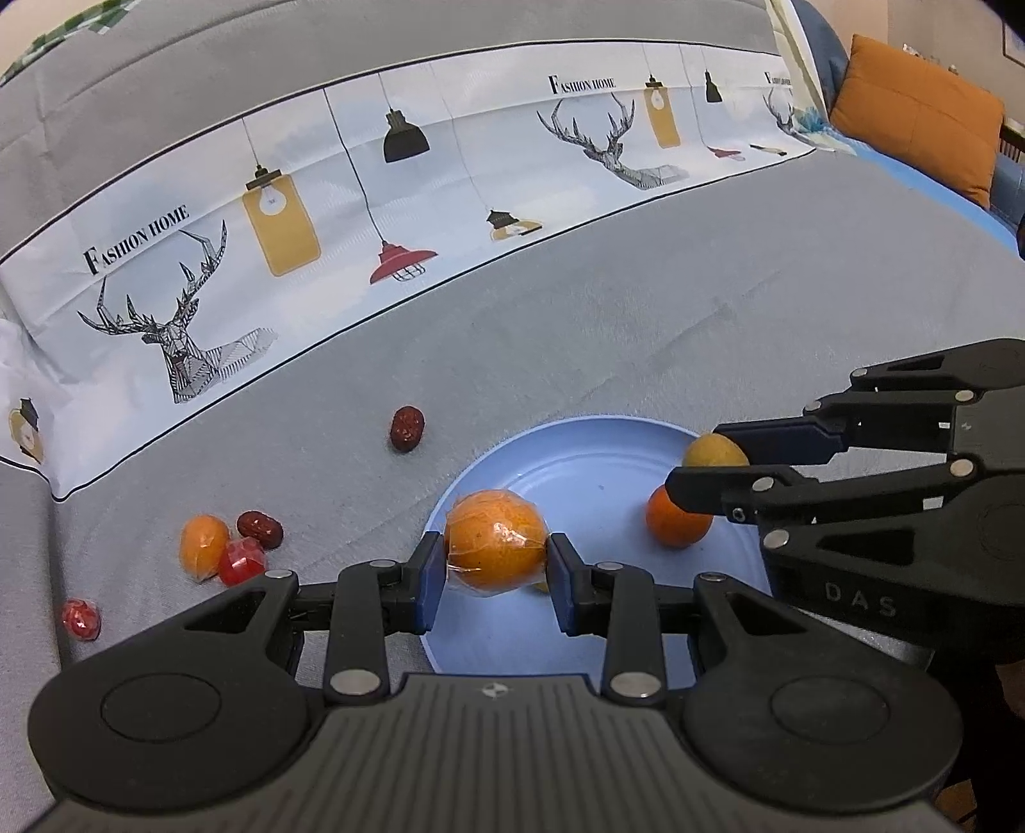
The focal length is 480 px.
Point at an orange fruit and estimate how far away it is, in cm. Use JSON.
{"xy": [674, 527], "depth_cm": 23.8}
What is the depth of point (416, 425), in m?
0.325
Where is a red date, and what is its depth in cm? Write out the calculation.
Location: (407, 426)
Endpoints: (401, 452), (412, 406)
Apparent span = sqrt((412 - 401)**2 + (452 - 406)**2) = 47 px
Actual span ~ 3.4 cm
Distance from the camera = focal length * actual span / apparent span = 480 * 3.4 / 47 = 34.7 cm
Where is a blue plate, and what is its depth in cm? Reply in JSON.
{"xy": [592, 473], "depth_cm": 29.0}
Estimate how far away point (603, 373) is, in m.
0.353
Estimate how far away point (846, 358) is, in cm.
33.2
